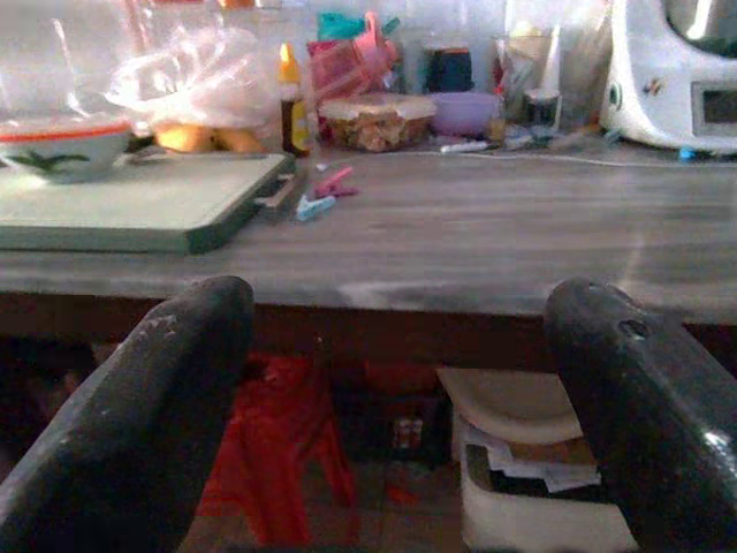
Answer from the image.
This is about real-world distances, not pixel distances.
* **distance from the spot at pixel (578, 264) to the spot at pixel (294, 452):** 0.44 meters
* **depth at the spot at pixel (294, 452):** 0.63 meters
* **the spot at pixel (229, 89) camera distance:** 0.63 meters
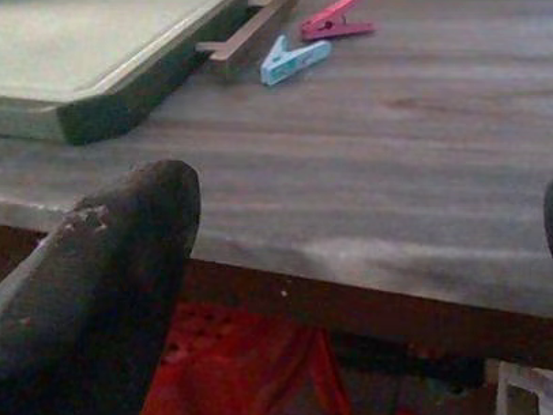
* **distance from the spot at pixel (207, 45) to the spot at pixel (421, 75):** 0.12 meters
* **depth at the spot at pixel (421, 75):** 0.28 meters
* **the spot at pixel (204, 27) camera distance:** 0.32 meters
